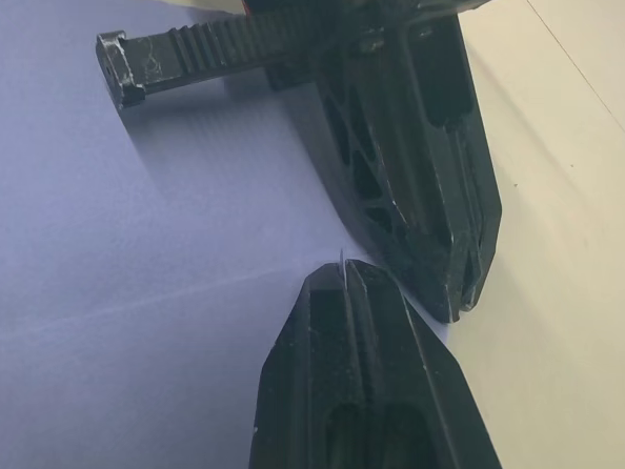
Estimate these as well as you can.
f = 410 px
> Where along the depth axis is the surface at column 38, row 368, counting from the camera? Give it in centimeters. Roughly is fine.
7 cm
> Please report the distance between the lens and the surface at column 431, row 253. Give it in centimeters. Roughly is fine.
9 cm
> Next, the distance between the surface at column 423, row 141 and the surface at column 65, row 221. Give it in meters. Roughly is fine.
0.08 m
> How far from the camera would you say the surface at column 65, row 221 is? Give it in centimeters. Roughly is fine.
8 cm
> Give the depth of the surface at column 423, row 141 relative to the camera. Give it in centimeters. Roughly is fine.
9 cm
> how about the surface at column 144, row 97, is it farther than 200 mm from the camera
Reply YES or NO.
NO
